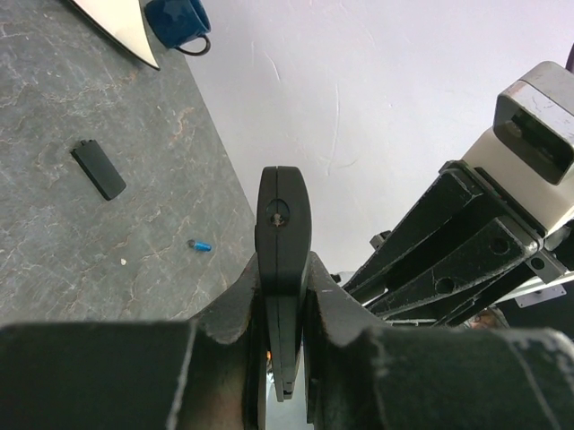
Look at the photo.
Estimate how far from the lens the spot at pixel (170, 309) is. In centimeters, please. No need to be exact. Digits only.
38
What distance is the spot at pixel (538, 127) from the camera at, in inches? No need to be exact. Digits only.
6
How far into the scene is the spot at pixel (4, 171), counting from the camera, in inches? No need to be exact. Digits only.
10
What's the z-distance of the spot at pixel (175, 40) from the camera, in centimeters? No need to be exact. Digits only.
64
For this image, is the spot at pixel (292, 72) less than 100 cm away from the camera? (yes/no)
yes
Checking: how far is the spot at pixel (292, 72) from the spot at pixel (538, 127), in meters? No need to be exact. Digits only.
0.68
